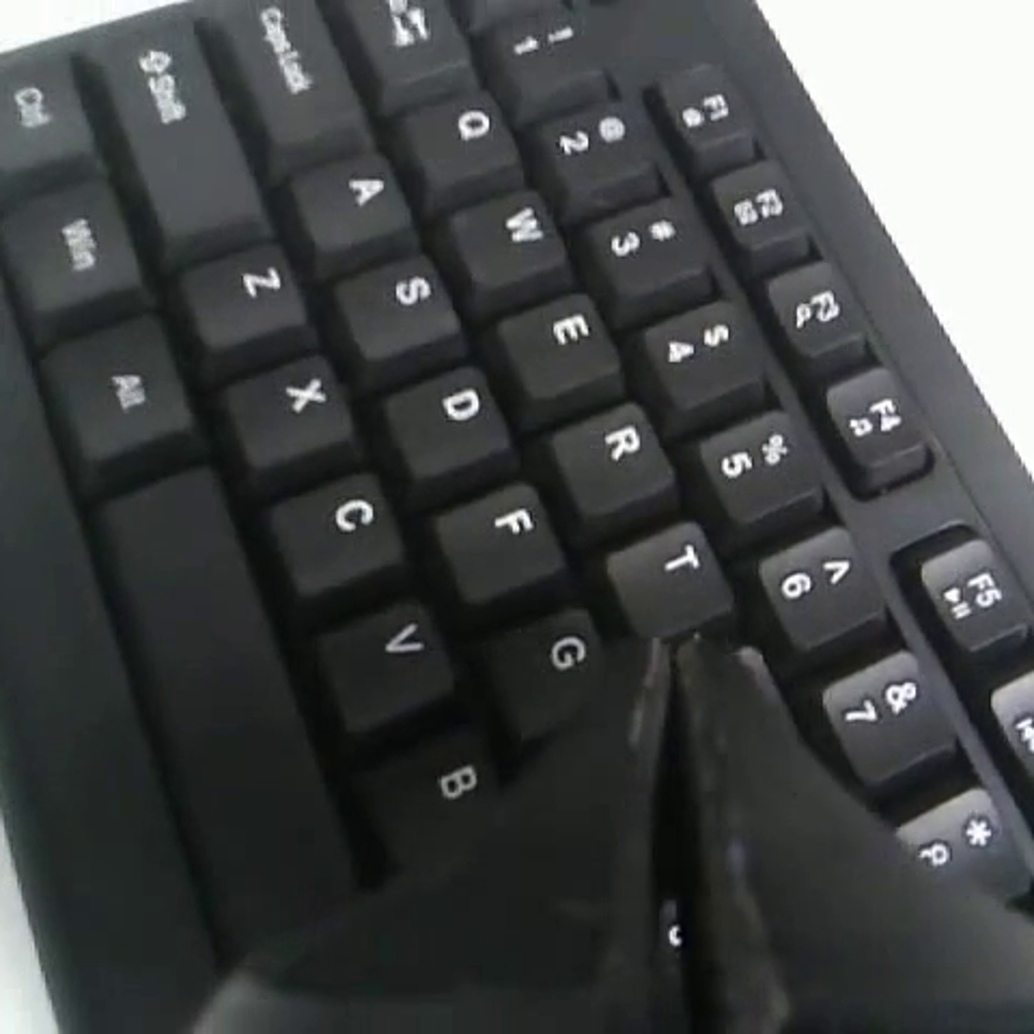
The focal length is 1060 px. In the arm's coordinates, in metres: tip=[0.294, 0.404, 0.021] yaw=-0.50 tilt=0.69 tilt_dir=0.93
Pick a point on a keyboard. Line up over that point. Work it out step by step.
Keyboard: at (436, 345)
Where the gripper would land: (652, 779)
Gap right in the image ~ -0.033 m
Gap up in the image ~ 0.060 m
Image right, in the arm's axes = (cos(yaw), sin(yaw)) = (cos(-0.50), sin(-0.50)) = (0.878, -0.479)
Image up, in the arm's axes = (-sin(yaw), cos(yaw)) = (0.479, 0.878)
Move = gap right * image right + gap up * image up = -0.033 * (0.878, -0.479) + 0.060 * (0.479, 0.878) = (0.000, 0.068) m
Goal = tip + move = (0.294, 0.404) + (0.000, 0.068) = (0.294, 0.472) m
Distance to move = sqrt(0.000**2 + 0.068**2) = 0.068 m
Already lined up (within 0.02 m)? 0.068 >= 0.02, so no
